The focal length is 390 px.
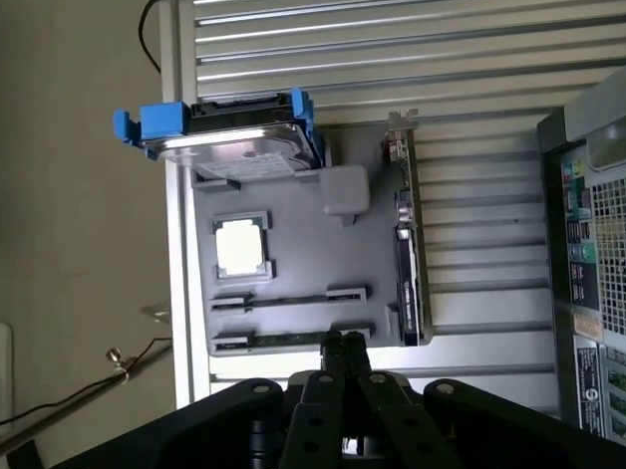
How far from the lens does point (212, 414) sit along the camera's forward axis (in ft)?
0.293

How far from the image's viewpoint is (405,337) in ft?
0.954

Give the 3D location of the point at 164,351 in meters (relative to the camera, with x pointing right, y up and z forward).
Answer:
(-0.260, -0.207, 0.683)

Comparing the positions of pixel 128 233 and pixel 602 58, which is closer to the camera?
pixel 602 58

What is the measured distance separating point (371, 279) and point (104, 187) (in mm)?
1234

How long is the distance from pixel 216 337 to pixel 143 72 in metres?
1.243

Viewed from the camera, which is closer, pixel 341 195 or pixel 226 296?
pixel 341 195

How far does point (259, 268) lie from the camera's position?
35.8 centimetres

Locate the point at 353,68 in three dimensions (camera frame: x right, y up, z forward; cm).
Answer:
(3.9, 16.0, 37.7)

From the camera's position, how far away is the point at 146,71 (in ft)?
4.298

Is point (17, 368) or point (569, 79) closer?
point (569, 79)

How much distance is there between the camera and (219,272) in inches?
14.33

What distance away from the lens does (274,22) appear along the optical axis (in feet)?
1.276

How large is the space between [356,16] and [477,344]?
33.0 centimetres

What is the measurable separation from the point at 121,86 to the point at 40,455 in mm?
1281

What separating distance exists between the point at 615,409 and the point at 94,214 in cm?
141.4

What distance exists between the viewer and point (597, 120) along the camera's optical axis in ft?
0.873

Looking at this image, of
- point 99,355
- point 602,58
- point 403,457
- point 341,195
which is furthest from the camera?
point 99,355

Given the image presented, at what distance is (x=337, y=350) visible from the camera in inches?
5.50

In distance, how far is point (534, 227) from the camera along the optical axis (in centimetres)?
35.2

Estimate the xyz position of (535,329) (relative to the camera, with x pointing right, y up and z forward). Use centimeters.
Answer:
(20.0, -8.5, 34.9)

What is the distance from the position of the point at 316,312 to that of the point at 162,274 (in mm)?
1033

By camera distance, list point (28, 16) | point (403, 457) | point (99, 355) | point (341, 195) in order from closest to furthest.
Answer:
point (403, 457) → point (341, 195) → point (99, 355) → point (28, 16)
